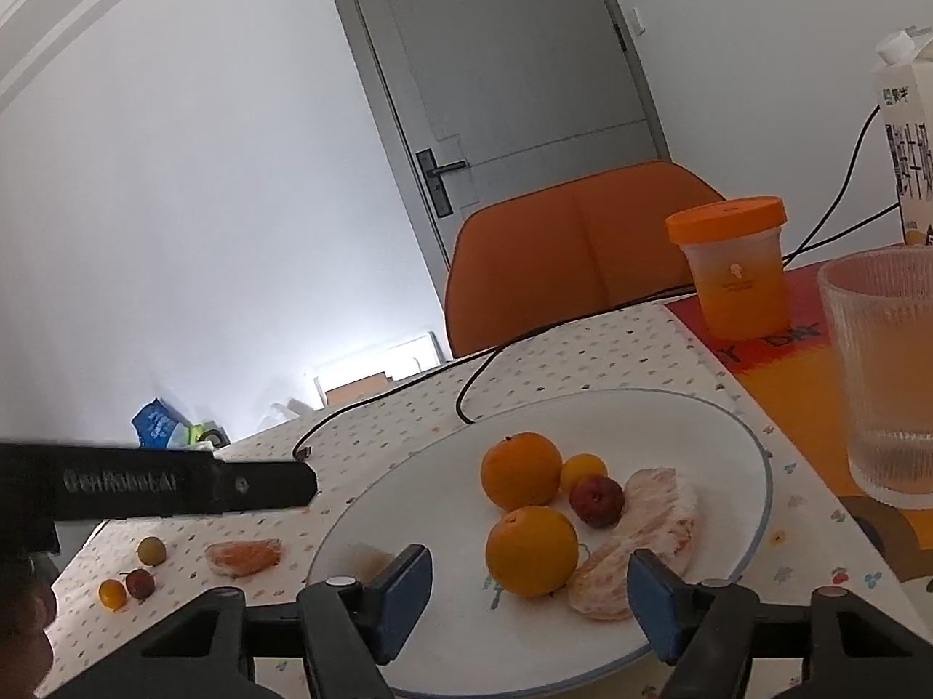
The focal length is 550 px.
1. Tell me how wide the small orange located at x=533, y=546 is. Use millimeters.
39 millimeters
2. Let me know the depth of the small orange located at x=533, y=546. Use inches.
8 inches
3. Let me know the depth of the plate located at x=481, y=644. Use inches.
8 inches
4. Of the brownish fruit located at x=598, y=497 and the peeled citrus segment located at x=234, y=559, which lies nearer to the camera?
The brownish fruit
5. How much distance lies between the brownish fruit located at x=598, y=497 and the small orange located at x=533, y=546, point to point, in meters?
0.05 meters
